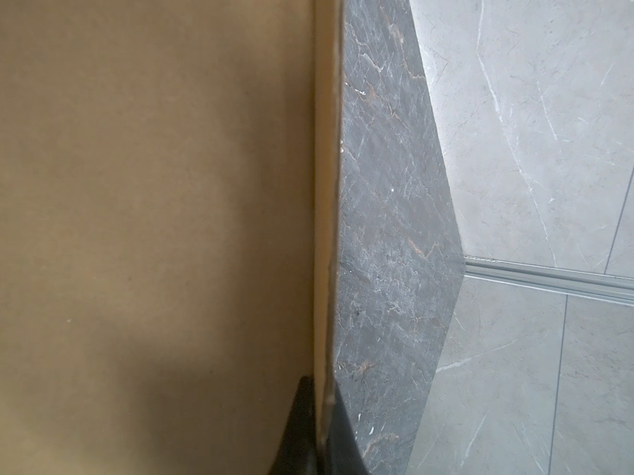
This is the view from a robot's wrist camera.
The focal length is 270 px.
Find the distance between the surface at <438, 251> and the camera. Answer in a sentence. The surface at <438, 251> lies at roughly 46.5 cm from the camera.
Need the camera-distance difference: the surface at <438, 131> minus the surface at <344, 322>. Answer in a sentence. The difference in camera distance, the surface at <438, 131> minus the surface at <344, 322>, is 17.5 cm.
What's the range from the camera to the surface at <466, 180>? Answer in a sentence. The estimated depth of the surface at <466, 180> from the camera is 49.2 cm.
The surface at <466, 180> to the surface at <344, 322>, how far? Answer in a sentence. The vector from the surface at <466, 180> to the surface at <344, 322> has a length of 37.8 cm.
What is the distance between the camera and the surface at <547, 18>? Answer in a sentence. From where the picture was taken, the surface at <547, 18> is about 29.6 cm away.
